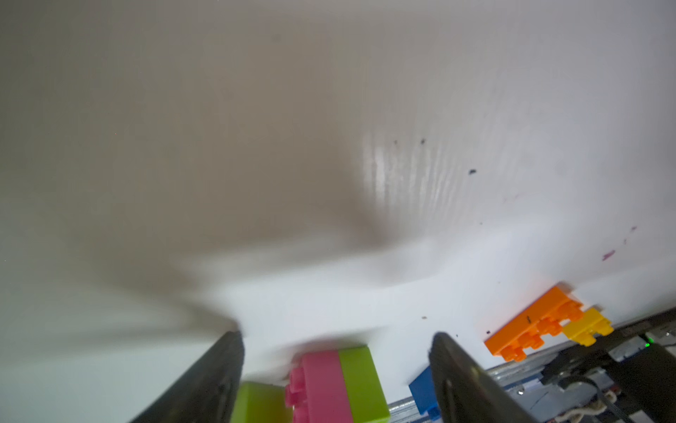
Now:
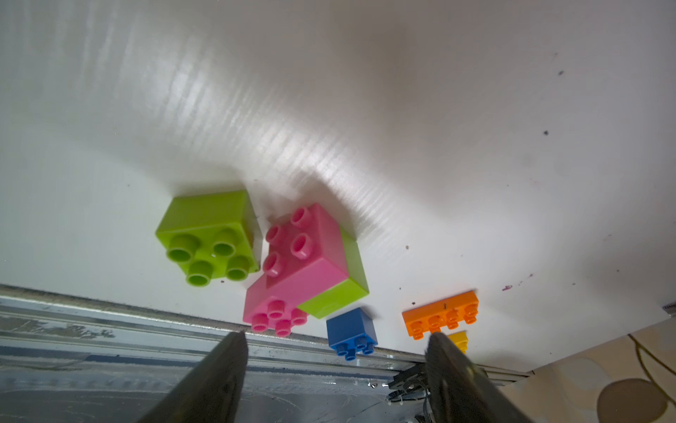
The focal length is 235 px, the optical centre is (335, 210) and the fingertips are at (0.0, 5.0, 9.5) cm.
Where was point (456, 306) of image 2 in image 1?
[543, 314]
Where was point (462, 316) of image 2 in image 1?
[561, 317]
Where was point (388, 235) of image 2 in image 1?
[396, 325]
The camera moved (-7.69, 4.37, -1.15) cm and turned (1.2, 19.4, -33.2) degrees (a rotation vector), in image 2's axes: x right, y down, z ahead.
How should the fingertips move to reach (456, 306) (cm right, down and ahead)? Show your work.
In image 1: (543, 314)
Lens distortion: small
Without the rotation = (543, 314) rotated by (-1.2, -19.4, 33.2) degrees = (363, 366)
Parallax in x = 363 - 456 = -93 px
Pixels from centre = 363 - 335 = 28 px
Depth = (focal length · move right - pixels from centre · move ahead) / parallax = (235 · (-7.69) - 28 · (-1.15)) / (-93) = (-1807.15 - (-32.2)) / (-93) = -1774.95 / (-93) = 19.1 cm
Right of the camera ≈ 9.9 cm
Down from the camera ≈ 7.3 cm
Offset = (right, down, depth) - fingertips = (9.9, 7.3, 19.1) - (0.0, 5.0, 9.5) = (9.9, 2.3, 9.6) cm
Between the fingers? no
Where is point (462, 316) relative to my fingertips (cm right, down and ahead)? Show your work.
In image 1: (561, 317)
Lens distortion: small
Without the rotation = (561, 317) rotated by (-1.2, -19.4, 33.2) degrees = (373, 373)
Parallax in x = 373 - 462 = -89 px
Pixels from centre = 373 - 335 = 38 px
Depth = (focal length · move right - pixels from centre · move ahead) / parallax = (235 · (-7.69) - 38 · (-1.15)) / (-89) = (-1807.15 - (-43.7)) / (-89) = -1763.45 / (-89) = 19.8 cm
Right of the camera ≈ 10.7 cm
Down from the camera ≈ 8.4 cm
Offset = (right, down, depth) - fingertips = (10.7, 8.4, 19.8) - (0.0, 5.0, 9.5) = (10.7, 3.4, 10.3) cm
Between the fingers? no
